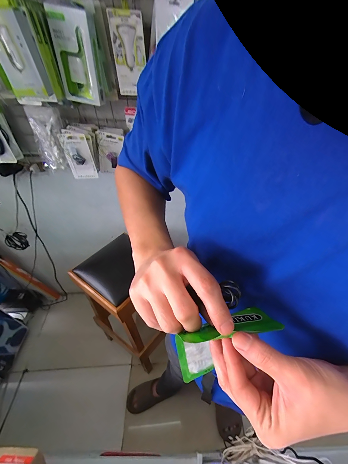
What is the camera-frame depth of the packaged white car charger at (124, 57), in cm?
51.7
